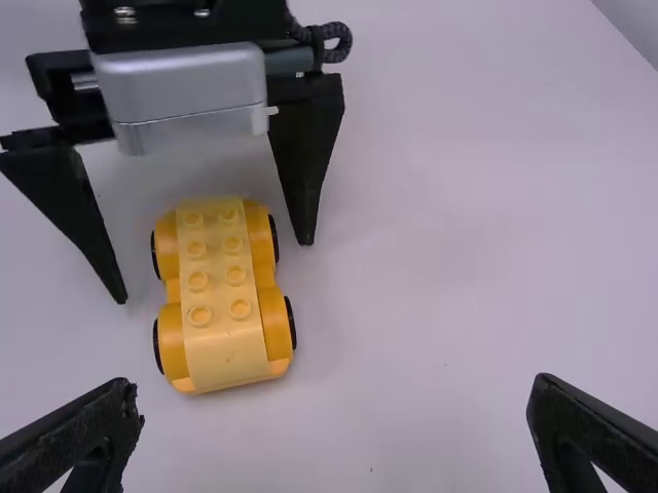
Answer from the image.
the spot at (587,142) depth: 12.1 inches.
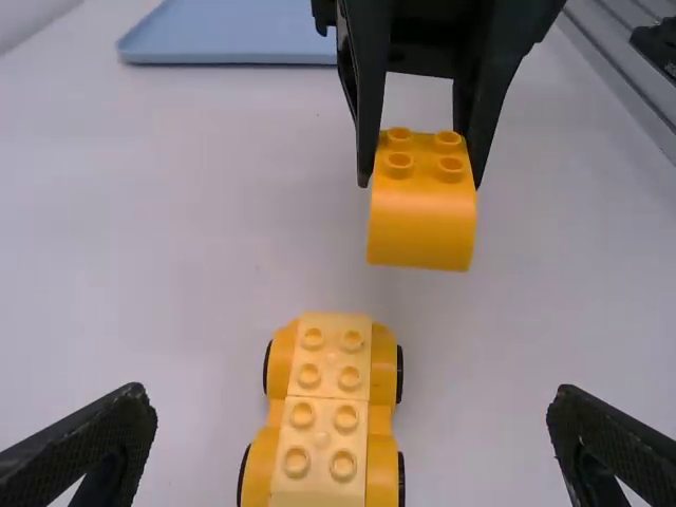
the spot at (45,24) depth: 21.5 inches.
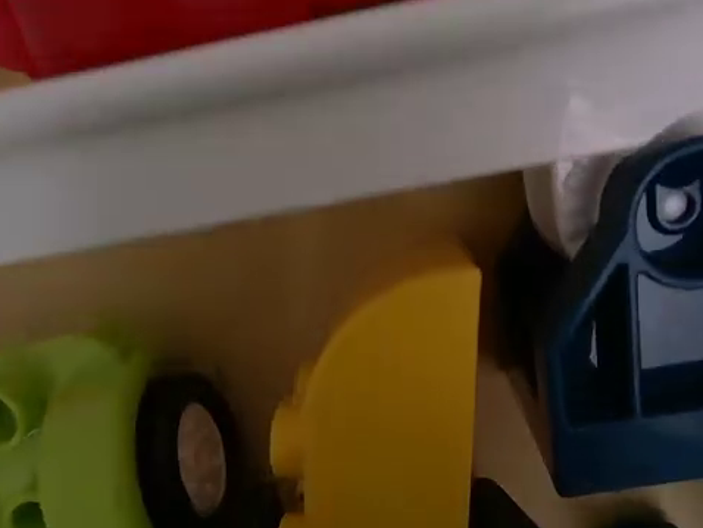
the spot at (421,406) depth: 2.4 inches.
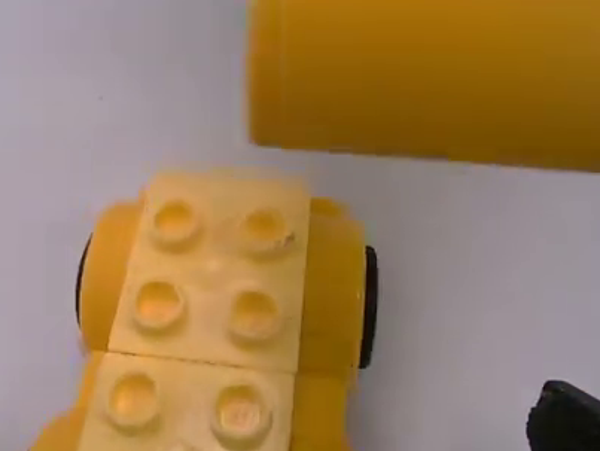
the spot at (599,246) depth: 6.2 inches.
